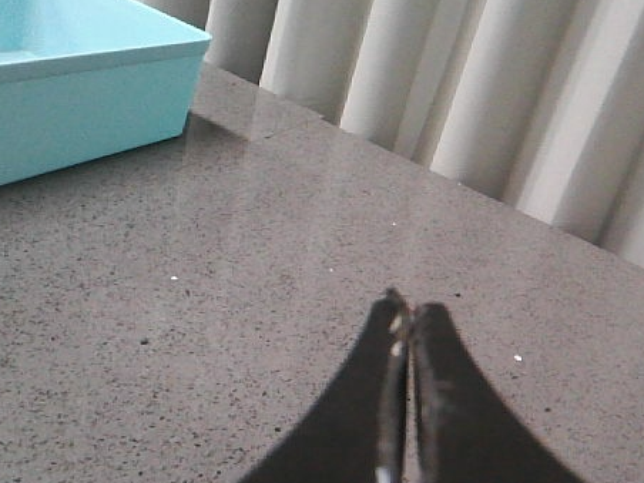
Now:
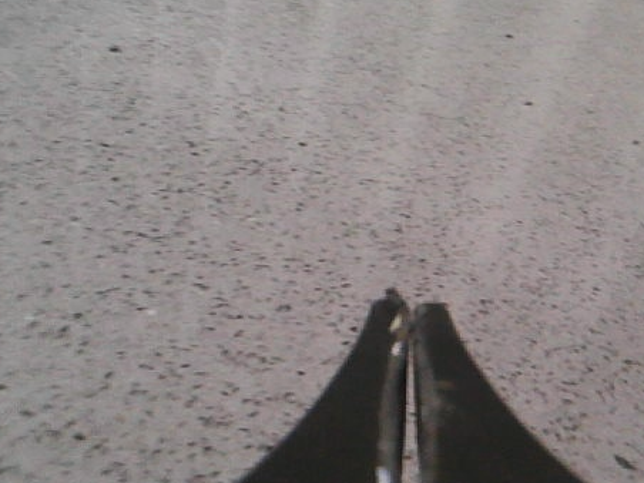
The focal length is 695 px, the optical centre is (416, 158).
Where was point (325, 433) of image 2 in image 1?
on the gripper
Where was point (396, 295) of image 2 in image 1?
on the gripper
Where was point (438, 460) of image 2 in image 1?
on the gripper
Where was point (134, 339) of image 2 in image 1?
out of view
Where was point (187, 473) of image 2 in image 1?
out of view
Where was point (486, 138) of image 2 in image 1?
hidden
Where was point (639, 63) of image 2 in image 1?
[565, 318]
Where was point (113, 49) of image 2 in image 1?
[143, 342]
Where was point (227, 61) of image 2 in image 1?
[228, 346]
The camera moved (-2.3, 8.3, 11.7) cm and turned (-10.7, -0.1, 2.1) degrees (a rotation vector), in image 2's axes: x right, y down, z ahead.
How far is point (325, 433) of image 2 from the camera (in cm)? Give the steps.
Match in image 1: it moves with the camera, so can't triangulate
Depth ≈ 7.4 cm
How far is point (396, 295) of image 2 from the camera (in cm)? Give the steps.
Match in image 1: it moves with the camera, so can't triangulate
Depth ≈ 22.8 cm
